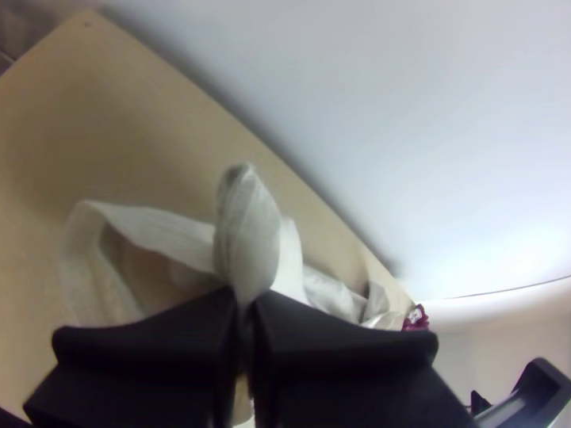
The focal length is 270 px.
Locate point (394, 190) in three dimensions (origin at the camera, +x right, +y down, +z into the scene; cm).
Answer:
(24.6, -5.2, 58.0)

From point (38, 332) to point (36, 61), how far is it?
255mm

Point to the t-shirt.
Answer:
(248, 238)

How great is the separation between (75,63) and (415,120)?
488 mm

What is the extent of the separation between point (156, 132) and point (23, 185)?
0.481 feet

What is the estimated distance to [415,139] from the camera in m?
0.445

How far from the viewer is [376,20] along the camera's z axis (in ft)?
0.931

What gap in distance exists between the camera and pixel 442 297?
1.111 m

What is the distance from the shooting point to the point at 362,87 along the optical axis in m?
0.384

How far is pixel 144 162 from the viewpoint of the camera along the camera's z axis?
0.237m

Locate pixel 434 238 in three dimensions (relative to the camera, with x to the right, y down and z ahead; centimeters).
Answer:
(43.7, 6.6, 70.9)

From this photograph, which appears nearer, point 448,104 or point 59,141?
point 59,141

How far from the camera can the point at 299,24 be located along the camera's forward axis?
12.30 inches

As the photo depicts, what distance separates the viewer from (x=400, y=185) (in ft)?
1.837

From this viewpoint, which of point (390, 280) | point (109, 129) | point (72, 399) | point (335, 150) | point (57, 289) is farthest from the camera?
point (390, 280)

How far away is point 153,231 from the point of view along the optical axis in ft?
0.668

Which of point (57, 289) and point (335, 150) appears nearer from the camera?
point (57, 289)

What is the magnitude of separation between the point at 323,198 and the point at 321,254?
244 mm
